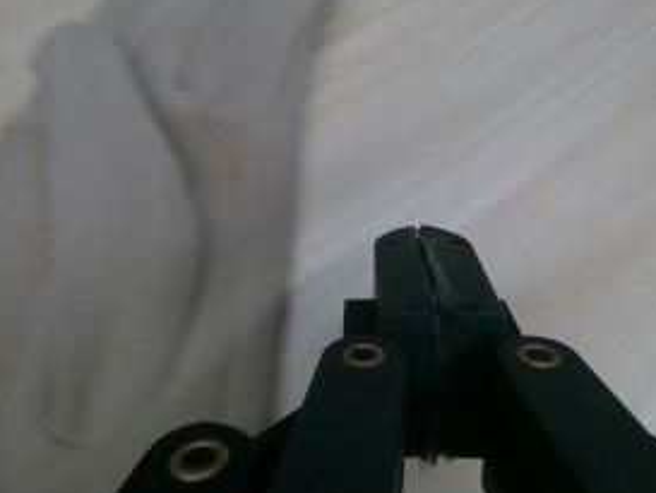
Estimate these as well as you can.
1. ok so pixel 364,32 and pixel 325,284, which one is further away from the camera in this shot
pixel 364,32
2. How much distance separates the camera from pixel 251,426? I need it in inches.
approx. 4.9 inches
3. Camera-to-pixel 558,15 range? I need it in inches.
approx. 6.7 inches
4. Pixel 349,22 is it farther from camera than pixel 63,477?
yep
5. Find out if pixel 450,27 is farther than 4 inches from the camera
yep
